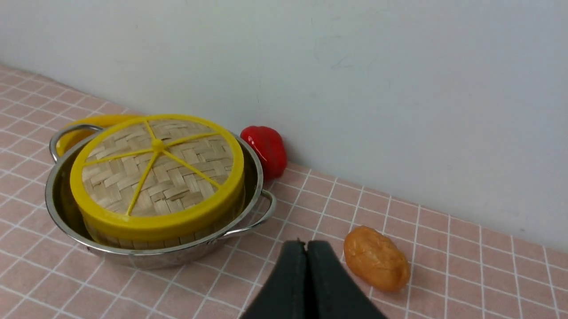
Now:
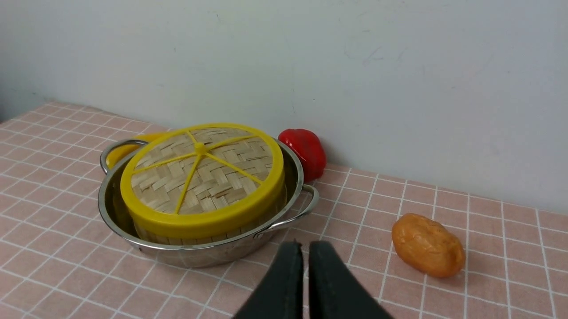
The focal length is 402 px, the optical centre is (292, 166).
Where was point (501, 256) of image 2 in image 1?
[443, 272]
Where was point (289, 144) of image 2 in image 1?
[251, 142]
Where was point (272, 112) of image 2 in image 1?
[236, 106]
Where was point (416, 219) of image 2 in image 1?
[368, 233]
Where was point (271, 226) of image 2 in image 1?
[227, 233]
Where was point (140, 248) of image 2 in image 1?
[88, 247]
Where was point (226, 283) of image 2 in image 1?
[176, 287]
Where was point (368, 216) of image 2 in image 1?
[324, 223]
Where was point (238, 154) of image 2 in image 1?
[198, 154]
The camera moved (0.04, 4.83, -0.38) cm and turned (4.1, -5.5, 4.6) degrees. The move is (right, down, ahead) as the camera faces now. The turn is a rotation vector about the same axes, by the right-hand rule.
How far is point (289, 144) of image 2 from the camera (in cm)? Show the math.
Match in image 1: (251, 142)
Lens distortion: small
Corrected for the turn = (251, 142) rotated by (-4.1, 5.5, -4.6) degrees = (289, 173)
Disparity in y = 173 - 144 = 29 px
Pixels from centre = 173 - 166 = 7 px
Depth = (focal length * move down - pixels from centre * move ahead) / disparity = (402 * 4.83 - 7 * (-0.38)) / 29 = (1941.66 - (-2.66)) / 29 = 1944.32 / 29 = 67.0 cm
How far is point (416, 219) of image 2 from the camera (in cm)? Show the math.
Match in image 1: (368, 233)
Lens distortion: small
Corrected for the turn = (368, 233) rotated by (-4.1, 5.5, -4.6) degrees = (417, 257)
Disparity in y = 257 - 219 = 38 px
Pixels from centre = 257 - 166 = 91 px
Depth = (focal length * move down - pixels from centre * move ahead) / disparity = (402 * 4.83 - 91 * (-0.38)) / 38 = (1941.66 - (-34.58)) / 38 = 1976.24 / 38 = 52.0 cm
